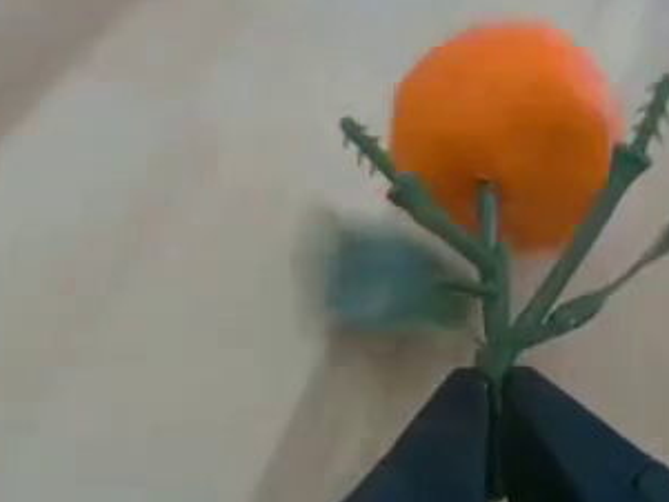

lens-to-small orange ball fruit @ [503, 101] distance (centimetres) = 12.2
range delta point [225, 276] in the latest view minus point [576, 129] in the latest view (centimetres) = 4.0
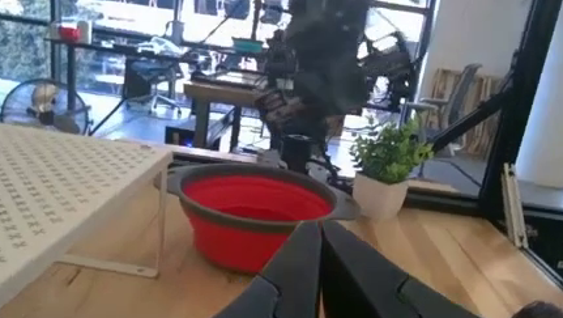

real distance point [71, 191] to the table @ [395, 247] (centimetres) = 44.6
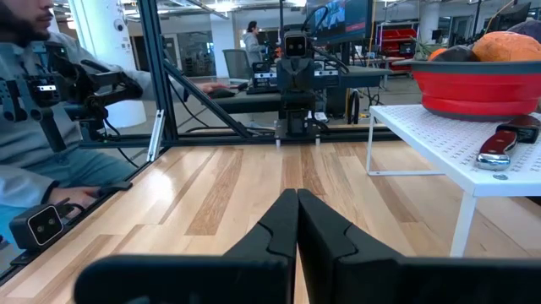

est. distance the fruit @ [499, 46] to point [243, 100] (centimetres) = 89.9
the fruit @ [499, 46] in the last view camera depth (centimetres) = 34.6
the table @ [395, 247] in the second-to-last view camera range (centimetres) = 59.9
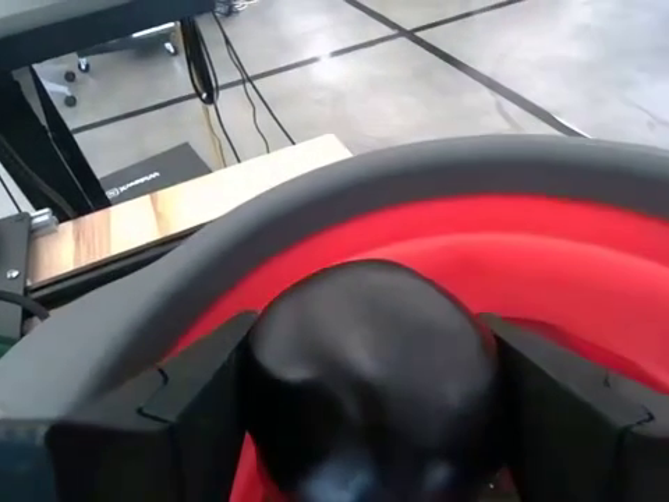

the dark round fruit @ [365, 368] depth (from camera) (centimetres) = 8.0
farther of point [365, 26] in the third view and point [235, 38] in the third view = point [235, 38] in the third view
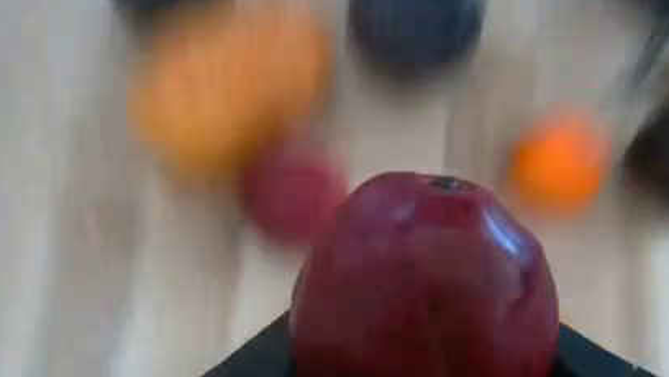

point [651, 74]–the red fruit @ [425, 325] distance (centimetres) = 28.6
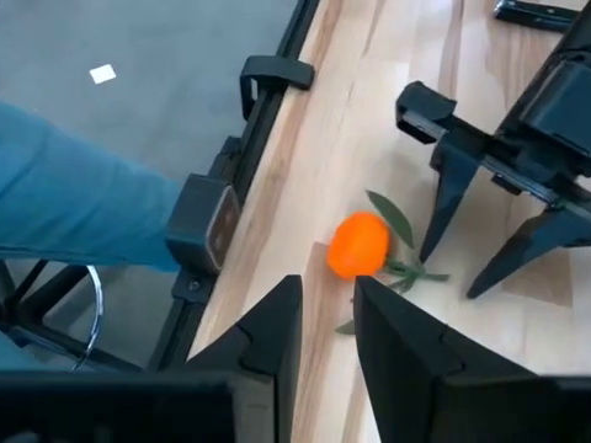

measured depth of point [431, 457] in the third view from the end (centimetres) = 7.7
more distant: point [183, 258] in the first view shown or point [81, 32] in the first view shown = point [81, 32] in the first view shown
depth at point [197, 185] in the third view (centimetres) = 54.4
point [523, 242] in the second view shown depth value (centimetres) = 66.8
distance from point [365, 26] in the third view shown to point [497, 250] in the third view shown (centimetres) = 80.3
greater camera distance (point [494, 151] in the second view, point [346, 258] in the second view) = point [494, 151] in the second view
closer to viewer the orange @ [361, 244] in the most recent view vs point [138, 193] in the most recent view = orange @ [361, 244] in the most recent view
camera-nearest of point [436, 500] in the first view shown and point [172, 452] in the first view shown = point [436, 500] in the first view shown
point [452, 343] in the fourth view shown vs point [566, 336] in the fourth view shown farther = point [566, 336] in the fourth view shown
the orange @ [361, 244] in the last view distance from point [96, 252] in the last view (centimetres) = 44.5
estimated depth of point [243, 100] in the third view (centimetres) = 114.4
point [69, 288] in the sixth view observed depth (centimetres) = 94.5
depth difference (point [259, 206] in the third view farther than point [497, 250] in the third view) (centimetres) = 12.4
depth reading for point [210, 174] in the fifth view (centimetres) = 21.5
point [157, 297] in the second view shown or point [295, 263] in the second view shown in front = point [295, 263] in the second view shown
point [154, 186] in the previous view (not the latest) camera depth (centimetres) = 25.0
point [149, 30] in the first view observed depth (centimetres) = 20.8
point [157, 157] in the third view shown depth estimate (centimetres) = 70.6
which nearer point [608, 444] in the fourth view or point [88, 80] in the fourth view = point [608, 444] in the fourth view
